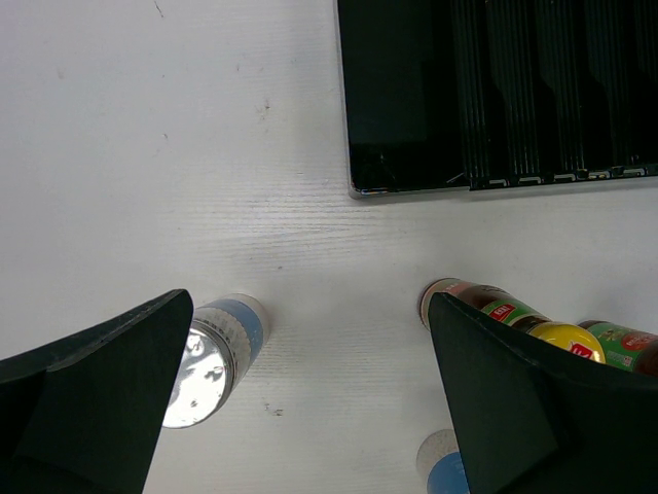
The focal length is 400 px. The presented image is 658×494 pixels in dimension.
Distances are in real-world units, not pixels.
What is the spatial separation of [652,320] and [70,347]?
0.442m

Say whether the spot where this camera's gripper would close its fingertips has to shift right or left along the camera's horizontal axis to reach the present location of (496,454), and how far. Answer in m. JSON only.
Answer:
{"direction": "right", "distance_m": 0.045}

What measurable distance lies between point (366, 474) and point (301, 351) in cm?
12.6

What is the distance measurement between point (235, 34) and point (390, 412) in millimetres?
367

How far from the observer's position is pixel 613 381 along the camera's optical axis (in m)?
0.066

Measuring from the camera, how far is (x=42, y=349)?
3.58 inches

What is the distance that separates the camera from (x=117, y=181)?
0.362 metres

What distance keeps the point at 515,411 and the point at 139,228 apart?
0.352 meters

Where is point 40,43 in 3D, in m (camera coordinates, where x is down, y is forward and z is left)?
(-0.191, 0.362, 0.259)

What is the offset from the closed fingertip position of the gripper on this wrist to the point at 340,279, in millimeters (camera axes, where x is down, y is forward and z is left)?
(6, 210, -20)

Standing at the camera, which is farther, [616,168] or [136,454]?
[616,168]

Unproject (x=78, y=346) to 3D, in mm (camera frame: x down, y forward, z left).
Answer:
(21, 91, 56)

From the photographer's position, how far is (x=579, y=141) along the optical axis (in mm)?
342

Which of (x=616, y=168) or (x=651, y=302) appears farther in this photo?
(x=651, y=302)

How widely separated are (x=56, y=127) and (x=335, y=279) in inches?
11.42

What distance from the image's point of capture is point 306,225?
1.181ft

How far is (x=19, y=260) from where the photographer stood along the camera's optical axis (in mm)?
363

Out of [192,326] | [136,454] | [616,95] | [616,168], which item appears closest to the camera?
[136,454]

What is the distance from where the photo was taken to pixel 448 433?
13.91 inches

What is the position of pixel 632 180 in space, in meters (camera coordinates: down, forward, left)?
(-0.065, 0.356, -0.276)

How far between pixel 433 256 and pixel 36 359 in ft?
1.043

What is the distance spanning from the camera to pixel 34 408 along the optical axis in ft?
0.232

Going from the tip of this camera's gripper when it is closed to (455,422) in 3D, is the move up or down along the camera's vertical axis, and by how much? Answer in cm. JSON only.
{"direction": "down", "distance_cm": 3.4}

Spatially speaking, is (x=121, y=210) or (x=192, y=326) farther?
(x=121, y=210)

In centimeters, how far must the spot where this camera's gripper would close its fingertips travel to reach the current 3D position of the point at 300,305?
21.4

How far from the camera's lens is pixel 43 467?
0.074m

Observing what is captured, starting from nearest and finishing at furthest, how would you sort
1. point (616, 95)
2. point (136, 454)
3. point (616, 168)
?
1. point (136, 454)
2. point (616, 168)
3. point (616, 95)
